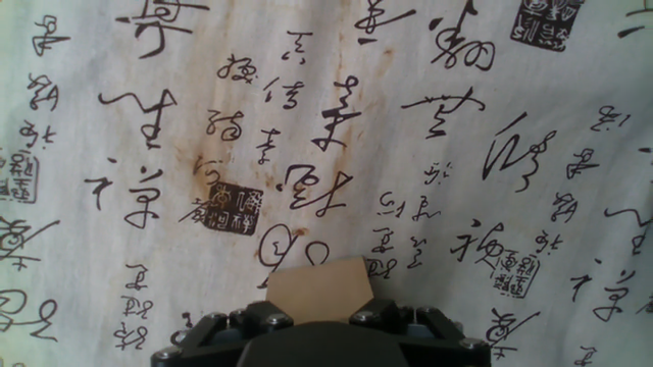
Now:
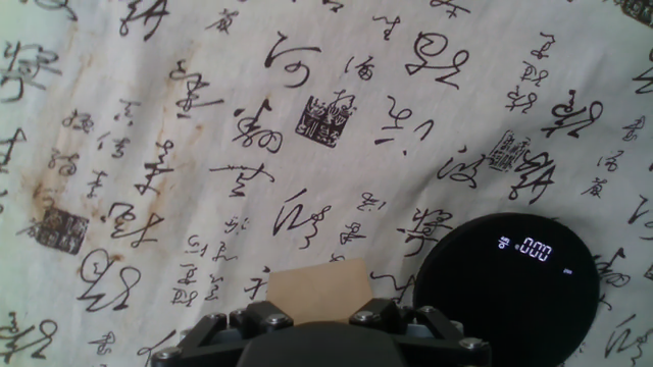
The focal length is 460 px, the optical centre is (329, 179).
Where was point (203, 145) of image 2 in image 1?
[394, 75]
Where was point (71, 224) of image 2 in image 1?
[243, 199]
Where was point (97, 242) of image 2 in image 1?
[275, 216]
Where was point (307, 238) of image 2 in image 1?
[525, 177]
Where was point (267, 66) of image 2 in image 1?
out of view
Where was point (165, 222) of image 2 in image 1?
[354, 181]
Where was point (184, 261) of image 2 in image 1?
[377, 225]
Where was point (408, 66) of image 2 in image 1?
out of view
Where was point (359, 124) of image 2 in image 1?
[595, 14]
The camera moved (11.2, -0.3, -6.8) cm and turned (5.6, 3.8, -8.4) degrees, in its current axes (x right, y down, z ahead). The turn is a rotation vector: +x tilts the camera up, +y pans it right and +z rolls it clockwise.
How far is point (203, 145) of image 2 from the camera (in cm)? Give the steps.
Match in image 1: (394, 75)
Lens distortion: small
Corrected for the turn = (394, 75) rotated by (-5.6, -3.8, 8.4) degrees = (373, 130)
Shift in x = 373 − 203 = 170 px
Pixels from centre = 373 − 329 = 44 px
Depth = (focal length × move right − pixels from centre × move ahead) / shift = (460 × 11.2 − 44 × (-6.8)) / 170 = (5152 − (-299.2)) / 170 = 5451.2 / 170 = 32.1 cm
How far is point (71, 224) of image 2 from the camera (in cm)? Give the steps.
Match in image 1: (243, 199)
Lens distortion: small
Corrected for the turn = (243, 199) rotated by (-5.6, -3.8, 8.4) degrees = (205, 229)
Shift in x = 205 − 71 = 134 px
Pixels from centre = 205 − 329 = -124 px
Depth = (focal length × move right − pixels from centre × move ahead) / shift = (460 × 11.2 − (-124) × (-6.8)) / 134 = (5152 − 843.2) / 134 = 4308.8 / 134 = 32.2 cm
